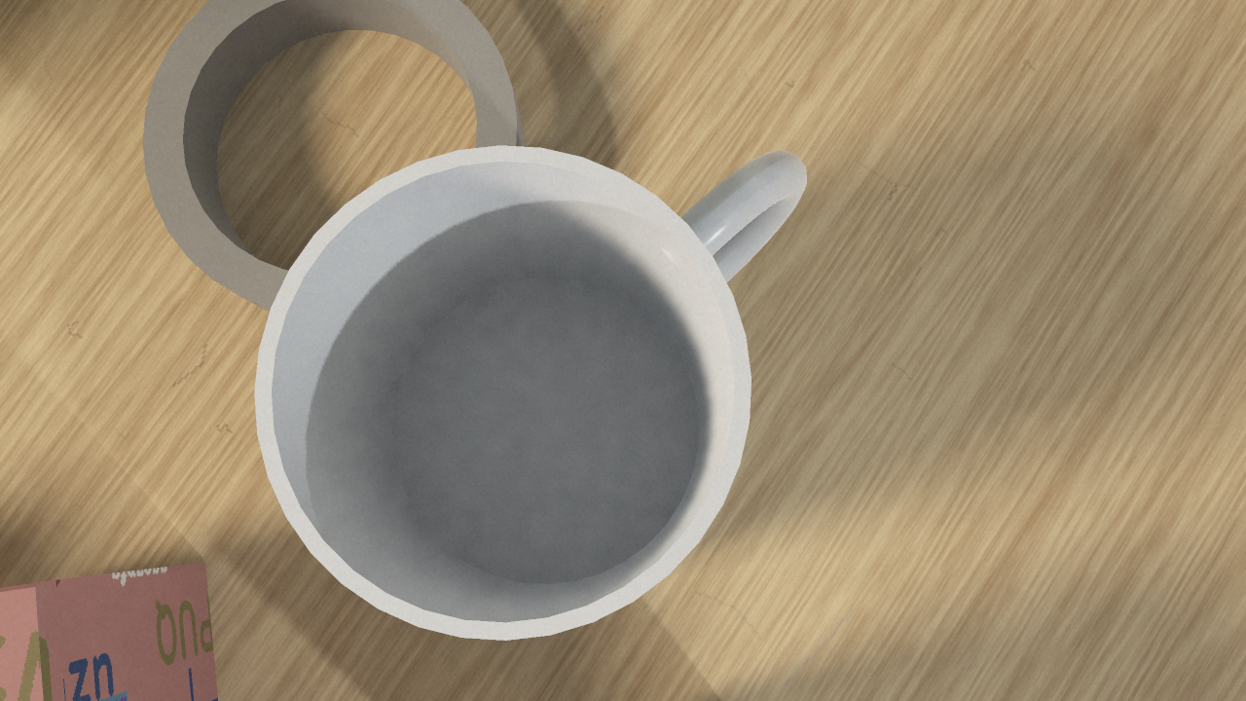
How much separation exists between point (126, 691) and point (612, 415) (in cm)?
13.2

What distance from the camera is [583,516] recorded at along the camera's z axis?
0.973ft

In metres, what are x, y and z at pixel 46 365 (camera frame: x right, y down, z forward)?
(-0.157, 0.004, 0.307)

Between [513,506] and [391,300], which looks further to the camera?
[513,506]

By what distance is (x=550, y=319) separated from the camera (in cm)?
30.4

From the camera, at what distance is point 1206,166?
0.313 meters

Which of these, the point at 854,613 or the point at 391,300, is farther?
the point at 854,613

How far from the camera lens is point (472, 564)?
0.295 m

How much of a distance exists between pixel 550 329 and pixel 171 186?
104mm

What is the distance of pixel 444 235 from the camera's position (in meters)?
0.242

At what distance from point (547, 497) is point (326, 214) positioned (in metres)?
0.100

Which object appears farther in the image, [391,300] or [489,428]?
[489,428]

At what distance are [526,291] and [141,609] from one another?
12.2 cm

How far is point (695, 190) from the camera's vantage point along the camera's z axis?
313mm

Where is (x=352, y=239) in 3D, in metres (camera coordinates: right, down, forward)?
(-0.050, -0.021, 0.210)

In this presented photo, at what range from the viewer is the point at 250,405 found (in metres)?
0.305

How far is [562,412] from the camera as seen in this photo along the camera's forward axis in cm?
30.1

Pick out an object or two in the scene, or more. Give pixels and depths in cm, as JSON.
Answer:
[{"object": "mug", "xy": [513, 385], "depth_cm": 30.2}]
